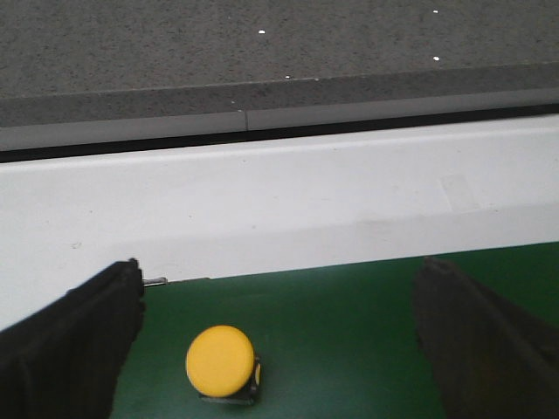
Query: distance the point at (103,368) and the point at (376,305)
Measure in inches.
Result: About 10.8 inches
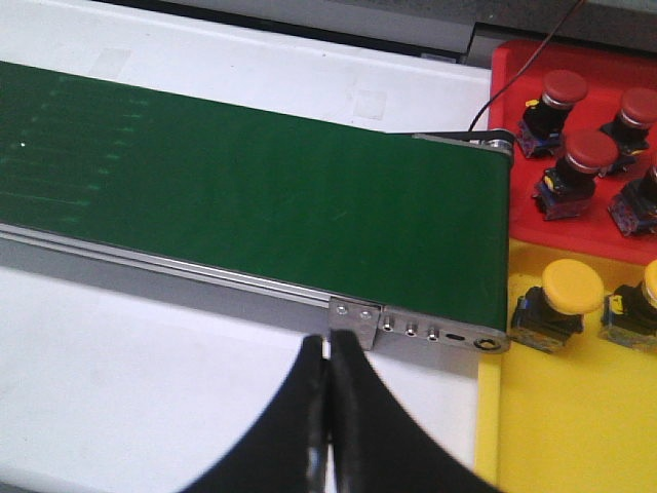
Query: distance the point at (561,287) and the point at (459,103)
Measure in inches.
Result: About 10.4 inches
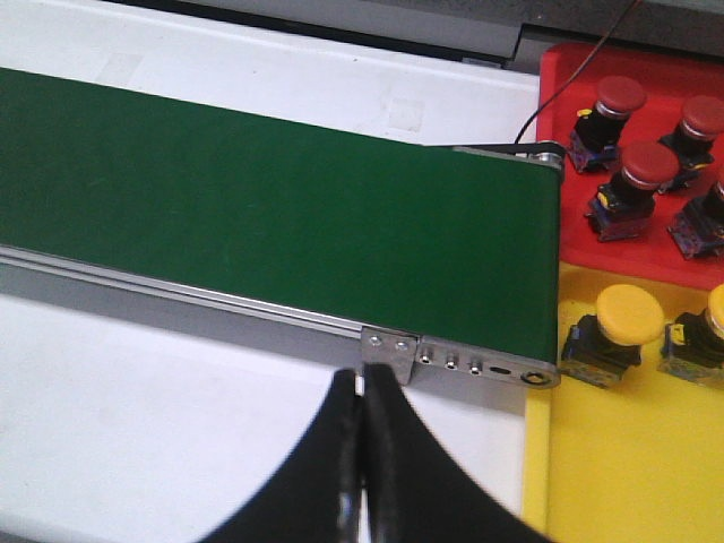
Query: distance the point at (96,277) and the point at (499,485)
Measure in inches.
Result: About 10.8 inches
